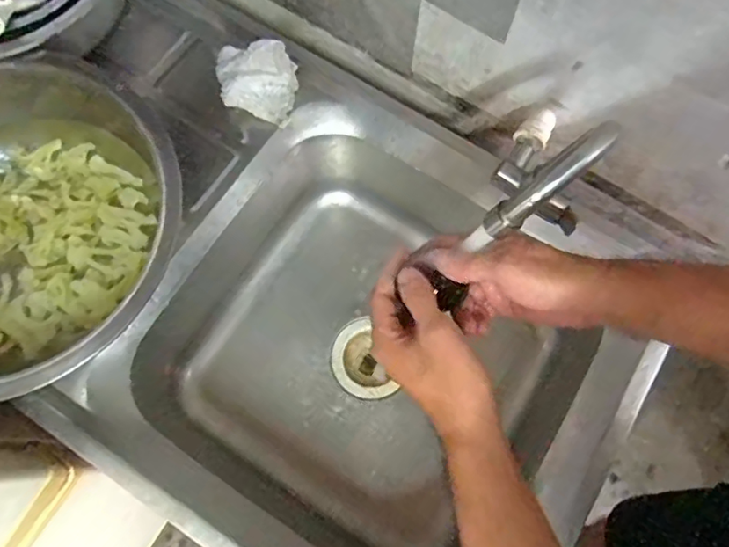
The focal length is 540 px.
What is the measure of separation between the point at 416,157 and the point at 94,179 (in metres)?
0.361

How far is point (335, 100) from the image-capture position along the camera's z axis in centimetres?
65.8

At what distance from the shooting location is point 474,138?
678 millimetres

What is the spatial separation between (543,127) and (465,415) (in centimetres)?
30.6

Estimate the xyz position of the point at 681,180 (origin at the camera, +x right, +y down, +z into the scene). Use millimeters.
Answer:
(313, -92, 535)

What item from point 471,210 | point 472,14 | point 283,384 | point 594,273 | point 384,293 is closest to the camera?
point 594,273

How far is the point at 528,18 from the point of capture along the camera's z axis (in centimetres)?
47.9

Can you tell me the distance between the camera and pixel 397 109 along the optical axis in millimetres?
648

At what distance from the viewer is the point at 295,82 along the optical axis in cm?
64.0

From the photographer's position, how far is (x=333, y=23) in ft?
2.152

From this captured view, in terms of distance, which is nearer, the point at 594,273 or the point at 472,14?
the point at 594,273

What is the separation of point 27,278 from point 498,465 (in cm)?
48.1

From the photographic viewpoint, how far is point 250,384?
71.5 centimetres

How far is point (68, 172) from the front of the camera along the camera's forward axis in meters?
0.581

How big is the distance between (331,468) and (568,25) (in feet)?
1.821

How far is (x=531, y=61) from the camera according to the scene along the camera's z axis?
1.700 feet

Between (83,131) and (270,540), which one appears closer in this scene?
(270,540)

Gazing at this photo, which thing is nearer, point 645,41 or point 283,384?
point 645,41

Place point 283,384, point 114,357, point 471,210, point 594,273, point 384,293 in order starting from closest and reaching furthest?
point 594,273
point 384,293
point 114,357
point 471,210
point 283,384

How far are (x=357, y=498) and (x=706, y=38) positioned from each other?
59.1 centimetres

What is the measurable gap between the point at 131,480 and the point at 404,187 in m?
0.453

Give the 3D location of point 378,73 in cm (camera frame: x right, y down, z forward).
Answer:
(1.8, -25.2, 68.3)

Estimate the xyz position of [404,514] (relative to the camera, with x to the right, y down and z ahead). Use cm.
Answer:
(4.9, 29.6, 66.4)
